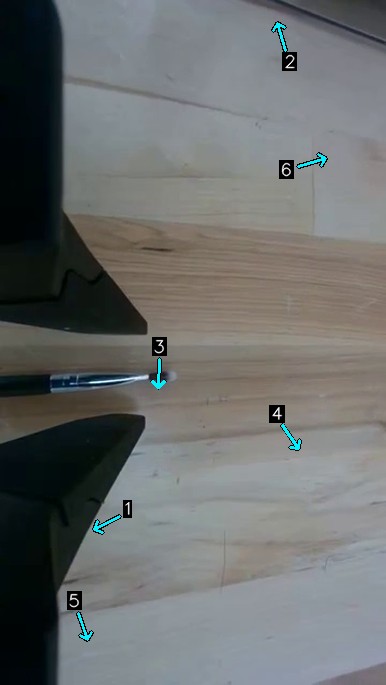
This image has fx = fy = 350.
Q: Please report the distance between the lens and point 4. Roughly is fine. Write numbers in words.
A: thirteen centimetres
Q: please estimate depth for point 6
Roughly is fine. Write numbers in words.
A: fourteen centimetres
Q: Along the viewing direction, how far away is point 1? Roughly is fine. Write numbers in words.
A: eleven centimetres
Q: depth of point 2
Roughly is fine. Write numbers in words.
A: fourteen centimetres
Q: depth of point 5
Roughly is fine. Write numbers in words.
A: eleven centimetres
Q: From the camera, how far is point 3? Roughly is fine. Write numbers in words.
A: twelve centimetres
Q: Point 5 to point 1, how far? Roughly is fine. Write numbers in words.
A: four centimetres
